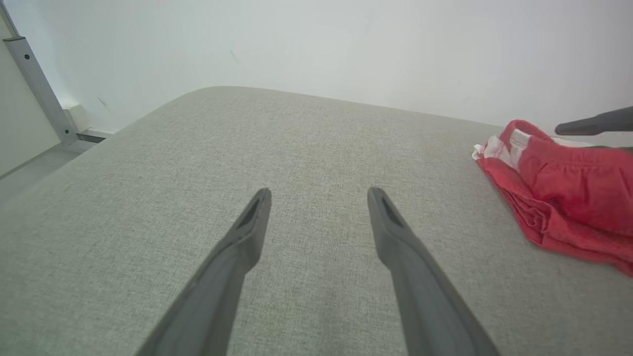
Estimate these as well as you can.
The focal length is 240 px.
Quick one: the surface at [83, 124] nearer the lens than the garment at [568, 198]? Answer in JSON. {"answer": false}
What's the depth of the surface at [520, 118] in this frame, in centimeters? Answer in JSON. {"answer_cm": 60.5}
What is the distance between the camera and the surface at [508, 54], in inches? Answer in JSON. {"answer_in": 20.8}
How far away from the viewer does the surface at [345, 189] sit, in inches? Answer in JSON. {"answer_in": 9.6}
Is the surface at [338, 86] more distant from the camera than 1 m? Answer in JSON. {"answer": false}
